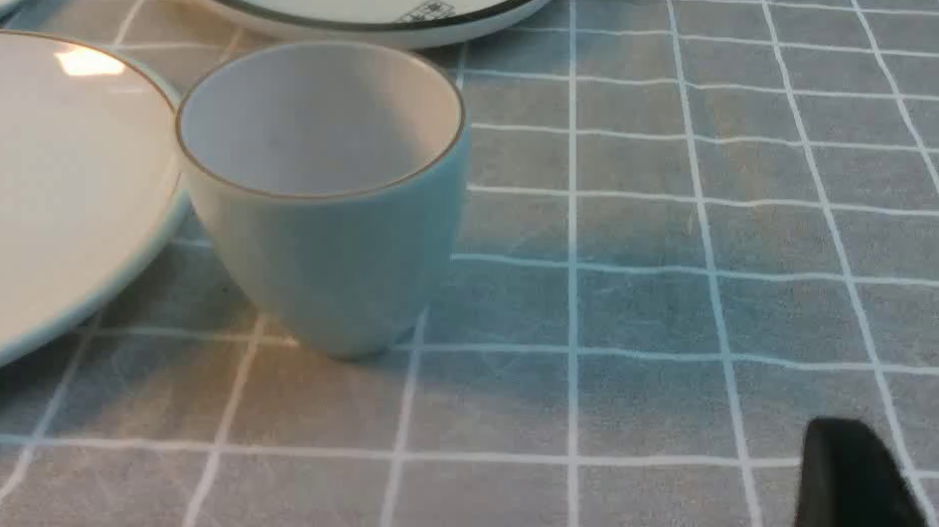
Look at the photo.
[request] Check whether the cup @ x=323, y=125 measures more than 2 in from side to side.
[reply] yes
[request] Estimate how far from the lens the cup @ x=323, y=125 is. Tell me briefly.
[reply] About 10.7 in.
